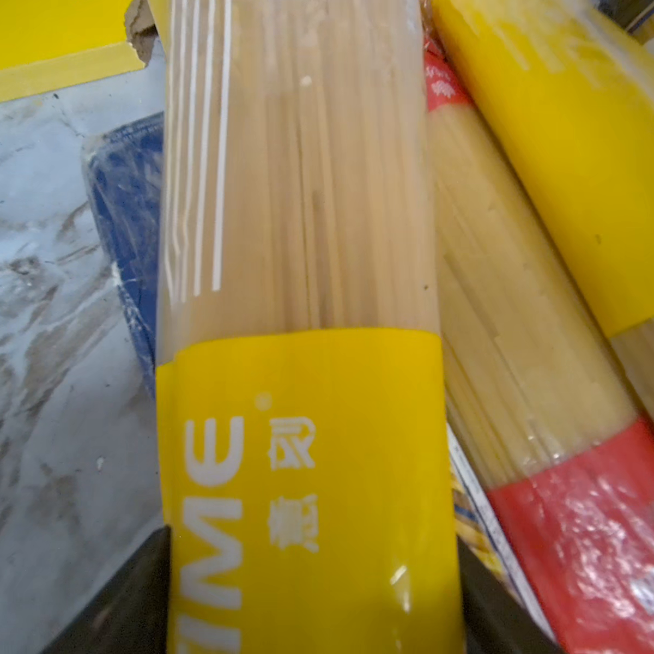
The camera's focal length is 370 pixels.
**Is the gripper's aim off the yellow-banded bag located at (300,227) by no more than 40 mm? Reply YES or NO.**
NO

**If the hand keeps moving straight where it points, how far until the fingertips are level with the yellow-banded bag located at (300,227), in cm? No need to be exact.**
Still 2 cm.

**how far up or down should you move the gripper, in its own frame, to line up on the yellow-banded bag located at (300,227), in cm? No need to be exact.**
The gripper should go 7 cm up.

